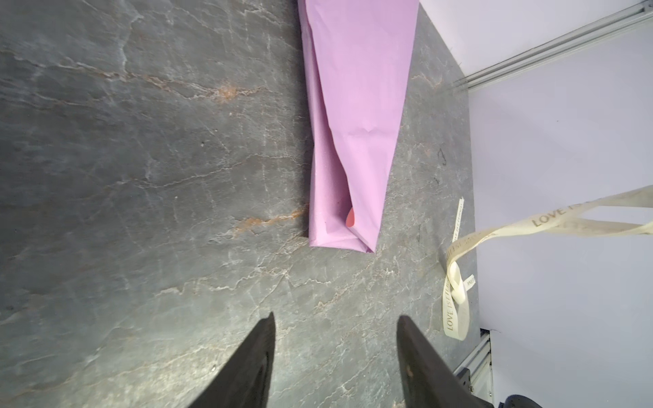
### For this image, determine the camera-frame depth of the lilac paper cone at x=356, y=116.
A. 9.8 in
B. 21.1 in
A

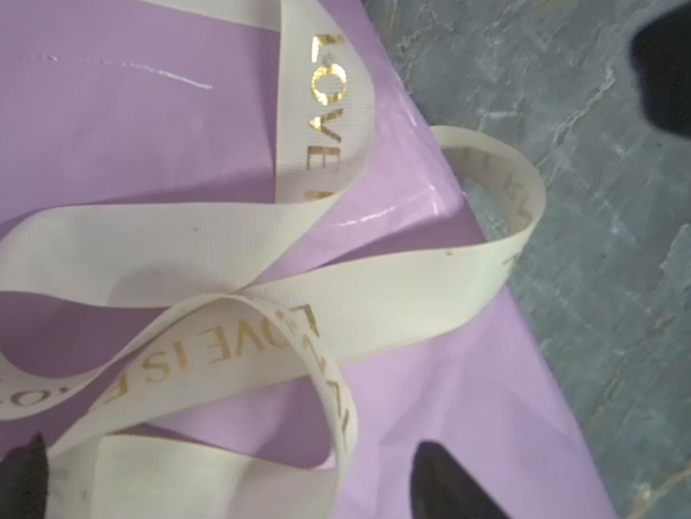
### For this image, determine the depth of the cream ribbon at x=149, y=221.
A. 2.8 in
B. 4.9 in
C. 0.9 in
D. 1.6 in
B

